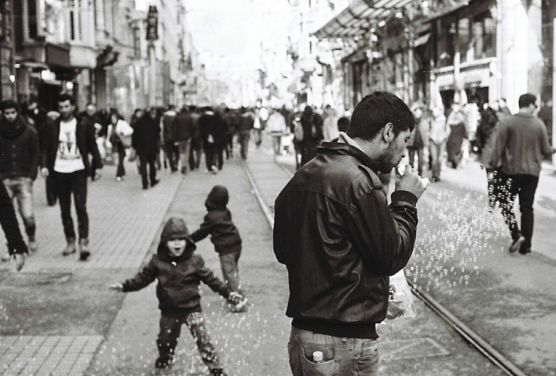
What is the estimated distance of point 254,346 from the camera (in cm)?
719

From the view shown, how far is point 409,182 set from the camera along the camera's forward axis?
11.5 feet

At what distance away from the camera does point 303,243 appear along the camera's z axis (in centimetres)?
339

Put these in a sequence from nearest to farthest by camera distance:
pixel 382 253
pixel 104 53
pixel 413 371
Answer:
pixel 382 253 → pixel 413 371 → pixel 104 53

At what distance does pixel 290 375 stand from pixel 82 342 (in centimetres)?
181

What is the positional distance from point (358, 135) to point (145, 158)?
18206 millimetres

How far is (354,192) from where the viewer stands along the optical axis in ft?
10.7

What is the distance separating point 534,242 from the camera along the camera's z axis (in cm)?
1204

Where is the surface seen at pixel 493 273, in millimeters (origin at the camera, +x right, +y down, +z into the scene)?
(2122, 838, 10038)

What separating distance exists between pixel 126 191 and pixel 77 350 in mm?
13897

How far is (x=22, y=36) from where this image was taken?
3432 cm

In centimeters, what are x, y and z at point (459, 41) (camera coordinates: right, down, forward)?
(552, -444, 3106)

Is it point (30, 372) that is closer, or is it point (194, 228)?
point (30, 372)

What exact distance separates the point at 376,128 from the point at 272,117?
28.4 metres

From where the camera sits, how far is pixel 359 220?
10.8ft

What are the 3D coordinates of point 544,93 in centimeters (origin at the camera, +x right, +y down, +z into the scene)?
(643, -228, 2461)

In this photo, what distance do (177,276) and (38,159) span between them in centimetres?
612

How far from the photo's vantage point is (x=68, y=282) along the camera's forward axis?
9.92m

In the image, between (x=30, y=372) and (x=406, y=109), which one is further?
(x=30, y=372)

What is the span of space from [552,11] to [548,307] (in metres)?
17.8

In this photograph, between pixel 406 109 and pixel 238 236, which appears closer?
pixel 406 109

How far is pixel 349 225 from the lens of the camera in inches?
130

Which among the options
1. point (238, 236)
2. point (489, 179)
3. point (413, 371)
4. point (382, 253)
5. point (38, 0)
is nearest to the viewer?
point (382, 253)
